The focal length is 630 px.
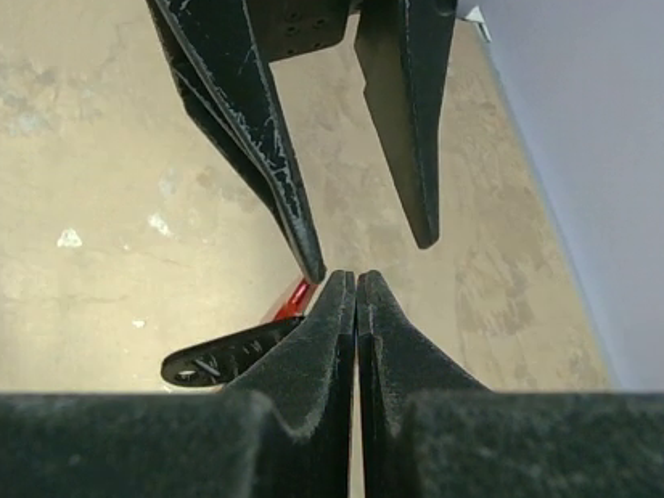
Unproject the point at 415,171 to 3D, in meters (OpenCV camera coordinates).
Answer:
(0.026, -0.024, 0.192)

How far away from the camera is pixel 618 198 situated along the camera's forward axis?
70.1cm

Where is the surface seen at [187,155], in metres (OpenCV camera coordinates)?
(-0.130, -0.085, 0.571)

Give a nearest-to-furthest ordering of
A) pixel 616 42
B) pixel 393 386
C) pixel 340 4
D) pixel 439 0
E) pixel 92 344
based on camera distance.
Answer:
pixel 393 386 < pixel 439 0 < pixel 340 4 < pixel 92 344 < pixel 616 42

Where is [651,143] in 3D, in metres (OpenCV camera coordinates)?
(0.348, -0.114, 0.663)

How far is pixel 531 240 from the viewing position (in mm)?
718

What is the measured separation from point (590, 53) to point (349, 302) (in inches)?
28.45

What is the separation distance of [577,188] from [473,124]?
0.148m

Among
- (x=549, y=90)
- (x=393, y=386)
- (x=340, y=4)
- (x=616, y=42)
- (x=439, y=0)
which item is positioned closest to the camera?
(x=393, y=386)

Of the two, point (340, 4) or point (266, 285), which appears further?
point (266, 285)

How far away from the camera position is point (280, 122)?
16.9 centimetres

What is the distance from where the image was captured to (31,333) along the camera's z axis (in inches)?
17.89

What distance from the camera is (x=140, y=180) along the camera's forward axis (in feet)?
1.777

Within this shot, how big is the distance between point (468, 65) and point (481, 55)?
39 millimetres

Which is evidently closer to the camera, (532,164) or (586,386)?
(586,386)

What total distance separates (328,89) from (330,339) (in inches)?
24.22

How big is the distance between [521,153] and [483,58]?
15.4 cm

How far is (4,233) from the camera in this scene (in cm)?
47.6

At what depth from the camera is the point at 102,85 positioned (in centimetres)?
56.6

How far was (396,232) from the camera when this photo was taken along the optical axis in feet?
2.089

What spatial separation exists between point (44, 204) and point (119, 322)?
111 millimetres

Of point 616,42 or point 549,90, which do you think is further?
point 549,90

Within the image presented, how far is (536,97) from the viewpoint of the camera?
0.802 m
